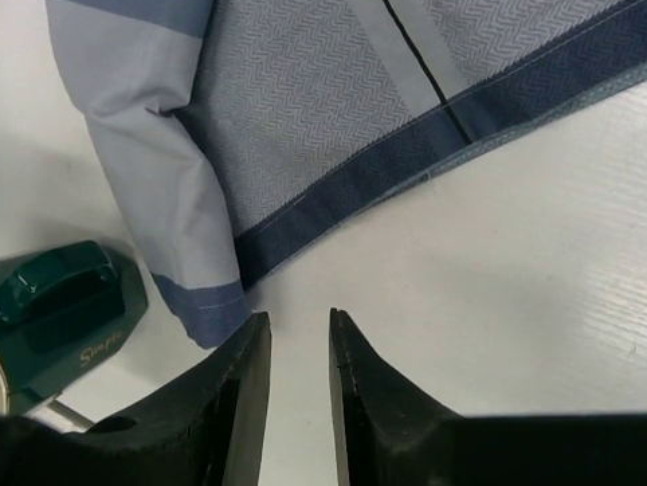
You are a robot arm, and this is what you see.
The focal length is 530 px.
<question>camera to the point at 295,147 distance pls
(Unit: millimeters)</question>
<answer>approx. 260 millimeters</answer>
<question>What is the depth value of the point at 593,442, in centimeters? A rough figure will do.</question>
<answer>approx. 3 centimeters</answer>
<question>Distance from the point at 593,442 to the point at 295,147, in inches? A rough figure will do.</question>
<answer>approx. 9 inches</answer>
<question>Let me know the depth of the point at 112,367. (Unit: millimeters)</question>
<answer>approx. 363 millimeters</answer>
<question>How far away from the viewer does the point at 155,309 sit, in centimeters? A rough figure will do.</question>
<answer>approx. 33 centimeters</answer>
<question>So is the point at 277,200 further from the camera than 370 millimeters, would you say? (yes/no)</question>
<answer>no</answer>
